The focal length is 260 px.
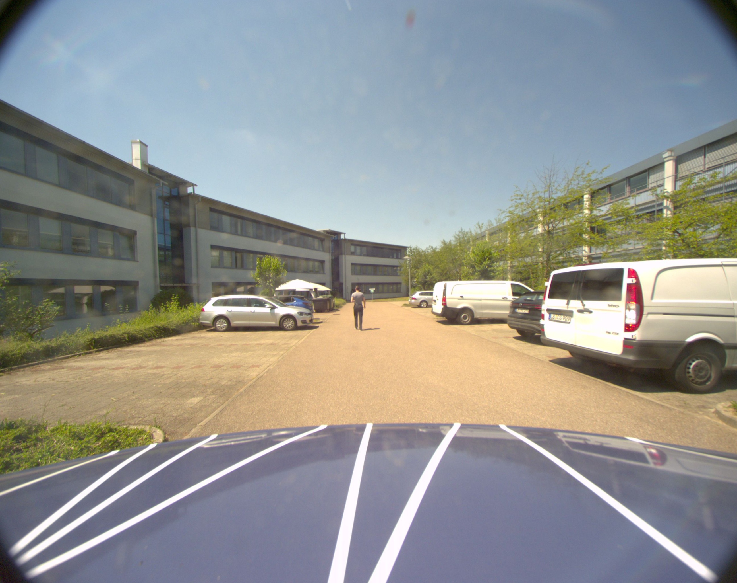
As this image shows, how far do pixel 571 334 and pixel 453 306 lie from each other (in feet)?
21.2

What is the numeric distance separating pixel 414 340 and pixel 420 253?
1262 inches

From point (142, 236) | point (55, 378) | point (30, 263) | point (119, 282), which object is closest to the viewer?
point (55, 378)

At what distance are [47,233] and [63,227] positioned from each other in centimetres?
73

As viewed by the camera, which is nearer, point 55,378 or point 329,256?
point 55,378

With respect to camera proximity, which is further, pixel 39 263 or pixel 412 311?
pixel 412 311

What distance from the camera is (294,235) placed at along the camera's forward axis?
31974 mm

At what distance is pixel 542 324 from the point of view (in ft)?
16.7

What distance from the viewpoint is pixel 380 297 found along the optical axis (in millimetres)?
46736

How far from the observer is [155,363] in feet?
20.4

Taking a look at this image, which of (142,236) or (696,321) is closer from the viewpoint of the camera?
(696,321)

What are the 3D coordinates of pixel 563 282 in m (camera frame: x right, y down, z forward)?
(3.59, -0.23, 4.80)

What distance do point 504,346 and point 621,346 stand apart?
3900mm

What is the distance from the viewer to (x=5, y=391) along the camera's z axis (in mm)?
4499

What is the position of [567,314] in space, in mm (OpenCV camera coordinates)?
(3369, 346, 4416)

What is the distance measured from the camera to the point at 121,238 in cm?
1594

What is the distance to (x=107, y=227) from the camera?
1477 cm

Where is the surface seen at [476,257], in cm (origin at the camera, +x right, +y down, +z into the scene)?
(549, -192, 1337)

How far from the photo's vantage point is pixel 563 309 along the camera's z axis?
4.64 m

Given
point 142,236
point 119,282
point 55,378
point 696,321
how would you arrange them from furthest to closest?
point 142,236 → point 119,282 → point 55,378 → point 696,321

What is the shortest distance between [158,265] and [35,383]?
16.2 meters

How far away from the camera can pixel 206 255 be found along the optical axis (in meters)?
21.8

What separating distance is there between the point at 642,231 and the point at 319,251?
31.9m
